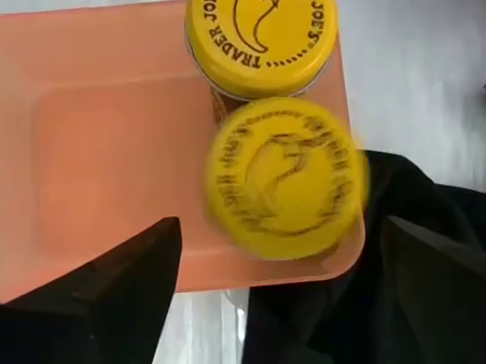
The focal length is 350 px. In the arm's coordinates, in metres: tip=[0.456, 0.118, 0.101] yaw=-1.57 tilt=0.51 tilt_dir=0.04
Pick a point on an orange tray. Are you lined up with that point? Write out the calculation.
Orange tray: at (61, 161)
Going straight down, the gripper lands at: (283, 231)
Offset right in the picture ≈ -0.128 m
Offset up in the picture ≈ 0.040 m
Picture right, in the arm's axes = (cos(yaw), sin(yaw)) = (cos(-1.57), sin(-1.57)) = (0.001, -1.000)
Picture up, in the arm's axes = (-sin(yaw), cos(yaw)) = (1.000, 0.001)
Move = offset right × picture right + offset up × picture up = -0.128 × (0.001, -1.000) + 0.040 × (1.000, 0.001) = (0.040, 0.128) m
Target = tip + move = (0.456, 0.118) + (0.040, 0.128) = (0.496, 0.246) m
Length of the move = √(0.040² + 0.128²) = 0.134 m
Lined up (within 0.02 m)? 0.134 ≥ 0.02, so no
